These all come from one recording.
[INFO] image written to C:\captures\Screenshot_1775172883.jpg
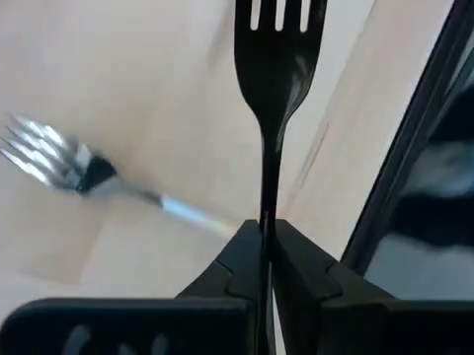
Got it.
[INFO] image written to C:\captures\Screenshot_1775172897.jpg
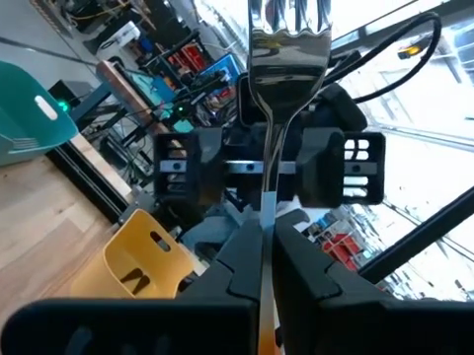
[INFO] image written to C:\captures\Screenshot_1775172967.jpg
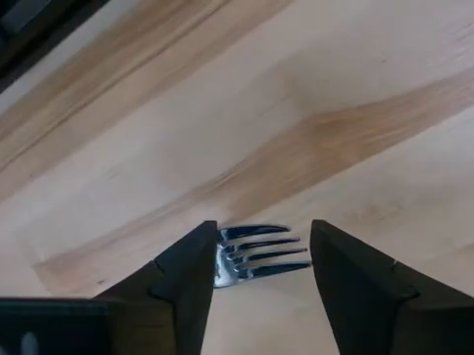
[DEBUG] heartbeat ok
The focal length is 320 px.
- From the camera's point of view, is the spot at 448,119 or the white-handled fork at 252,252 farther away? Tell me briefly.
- I'd go with the white-handled fork at 252,252.
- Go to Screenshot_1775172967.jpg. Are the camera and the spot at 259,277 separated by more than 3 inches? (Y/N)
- Y
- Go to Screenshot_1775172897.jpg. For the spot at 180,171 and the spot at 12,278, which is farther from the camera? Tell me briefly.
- The spot at 12,278 is the farther one.
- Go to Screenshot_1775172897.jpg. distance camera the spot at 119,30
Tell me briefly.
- Roughly 190.7 inches.
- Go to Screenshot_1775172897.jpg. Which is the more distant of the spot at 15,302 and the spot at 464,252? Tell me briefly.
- the spot at 464,252
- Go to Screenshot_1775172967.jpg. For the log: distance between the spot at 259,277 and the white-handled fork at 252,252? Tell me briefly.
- I'd say 0.4 inches.
